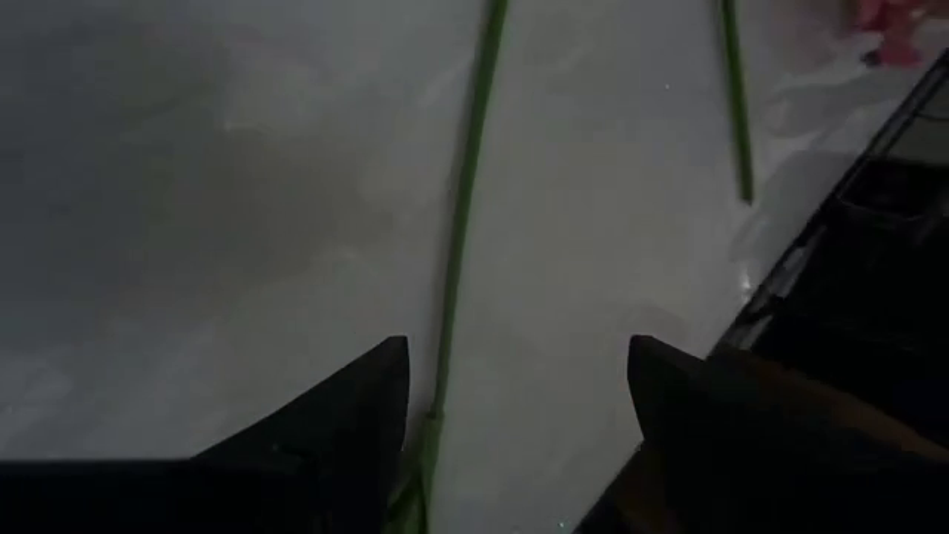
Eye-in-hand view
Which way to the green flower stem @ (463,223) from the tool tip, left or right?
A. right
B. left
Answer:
B.
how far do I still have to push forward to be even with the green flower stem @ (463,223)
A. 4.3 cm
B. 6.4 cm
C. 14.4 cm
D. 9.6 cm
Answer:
B.
